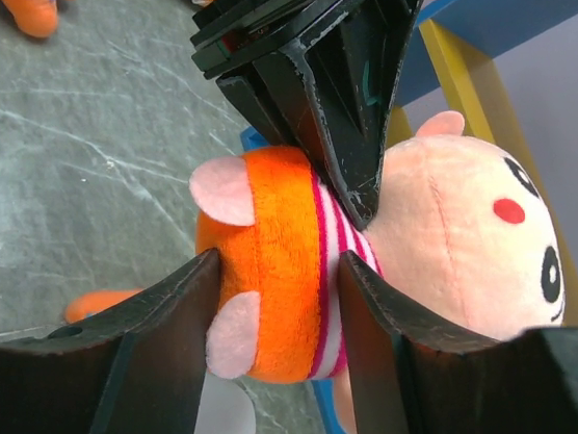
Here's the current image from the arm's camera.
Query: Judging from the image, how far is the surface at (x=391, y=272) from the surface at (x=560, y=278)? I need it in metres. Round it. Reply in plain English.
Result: From the surface at (x=391, y=272) to the surface at (x=560, y=278) it is 0.07 metres.
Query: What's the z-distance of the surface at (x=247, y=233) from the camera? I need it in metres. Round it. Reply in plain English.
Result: From the look of it, the surface at (x=247, y=233) is 0.14 metres from the camera.
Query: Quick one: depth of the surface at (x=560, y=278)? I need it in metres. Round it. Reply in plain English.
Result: The range from the camera to the surface at (x=560, y=278) is 0.17 metres.
